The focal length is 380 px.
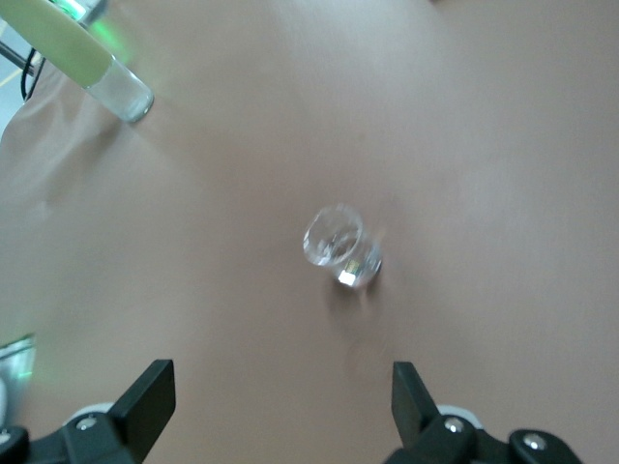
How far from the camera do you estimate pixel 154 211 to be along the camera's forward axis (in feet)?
1.643

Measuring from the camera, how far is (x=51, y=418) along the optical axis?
424 millimetres

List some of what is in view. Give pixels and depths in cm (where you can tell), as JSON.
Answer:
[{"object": "clear glass", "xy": [341, 245]}, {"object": "green-sleeved bottle", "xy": [73, 53], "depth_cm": 52.6}]

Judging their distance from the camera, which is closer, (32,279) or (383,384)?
(383,384)

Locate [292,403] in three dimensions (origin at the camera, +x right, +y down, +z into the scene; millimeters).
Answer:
(-16, 140, 307)

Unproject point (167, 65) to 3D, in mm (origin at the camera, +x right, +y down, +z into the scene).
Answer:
(-258, -301, 663)

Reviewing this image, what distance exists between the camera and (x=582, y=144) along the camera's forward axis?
0.290 m

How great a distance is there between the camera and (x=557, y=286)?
0.847ft

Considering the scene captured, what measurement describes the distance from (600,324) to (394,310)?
13.5 centimetres

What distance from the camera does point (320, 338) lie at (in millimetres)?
320

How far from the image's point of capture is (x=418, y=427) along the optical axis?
11.6 cm

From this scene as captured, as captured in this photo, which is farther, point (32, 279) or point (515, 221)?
point (32, 279)

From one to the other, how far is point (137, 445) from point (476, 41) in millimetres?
434

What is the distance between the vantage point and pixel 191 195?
1.574 ft

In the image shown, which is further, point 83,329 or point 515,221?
point 83,329

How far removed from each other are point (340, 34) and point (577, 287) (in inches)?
15.75

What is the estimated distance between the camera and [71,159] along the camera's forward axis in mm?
677

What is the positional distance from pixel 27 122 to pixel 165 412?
0.995 meters
